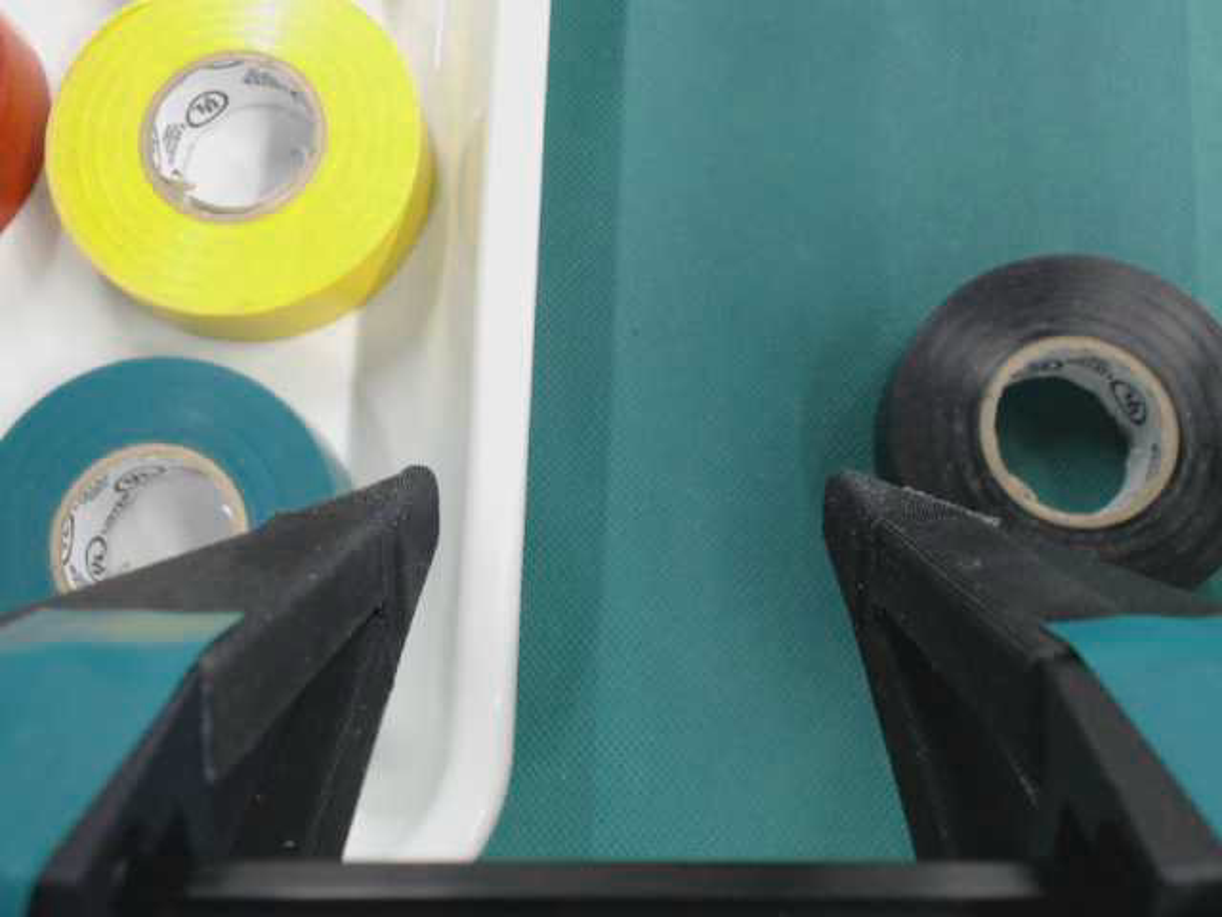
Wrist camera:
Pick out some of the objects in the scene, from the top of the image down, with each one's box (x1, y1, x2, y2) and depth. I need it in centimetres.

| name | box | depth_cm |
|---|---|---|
| yellow tape roll | [48, 0, 433, 340] | 25.8 |
| white plastic tray | [0, 0, 550, 860] | 25.0 |
| black tape roll | [882, 256, 1222, 586] | 22.8 |
| teal tape roll | [0, 359, 346, 609] | 22.6 |

